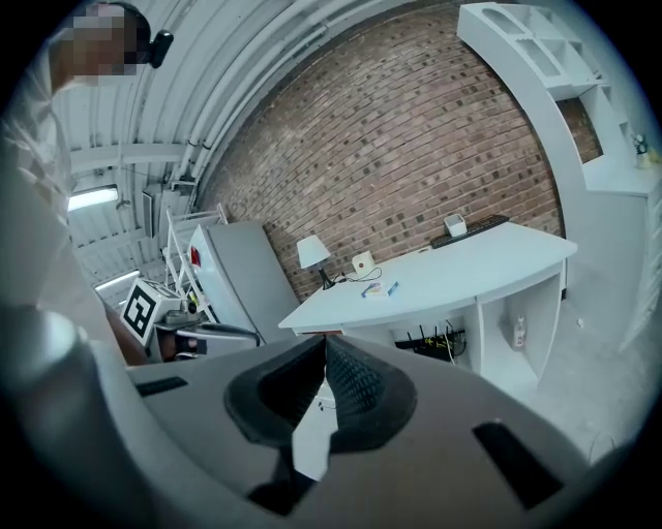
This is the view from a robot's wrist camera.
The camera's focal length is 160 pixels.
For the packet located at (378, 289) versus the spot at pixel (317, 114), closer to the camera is the packet located at (378, 289).
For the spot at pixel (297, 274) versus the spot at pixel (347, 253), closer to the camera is the spot at pixel (347, 253).
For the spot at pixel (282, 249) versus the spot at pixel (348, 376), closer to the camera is the spot at pixel (348, 376).
